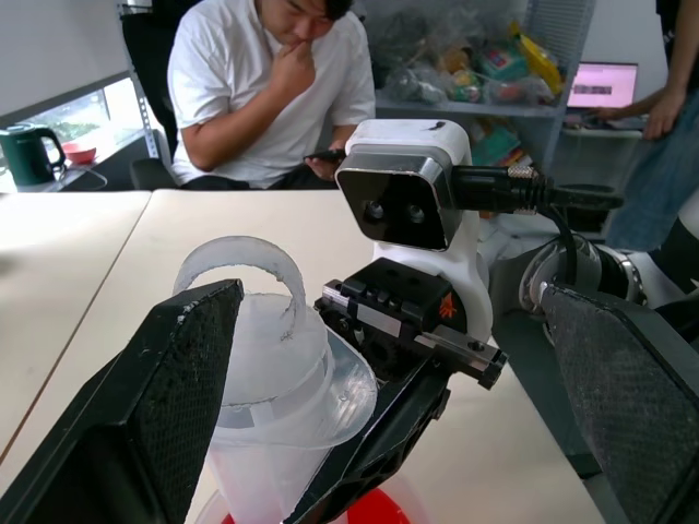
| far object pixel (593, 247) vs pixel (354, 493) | pixel (593, 247) |
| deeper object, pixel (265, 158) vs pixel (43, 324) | pixel (265, 158) |
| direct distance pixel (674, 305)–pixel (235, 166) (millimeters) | 919 |
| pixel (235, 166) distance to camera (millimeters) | 1019 |
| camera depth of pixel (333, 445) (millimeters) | 112 |
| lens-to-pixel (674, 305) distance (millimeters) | 289 |
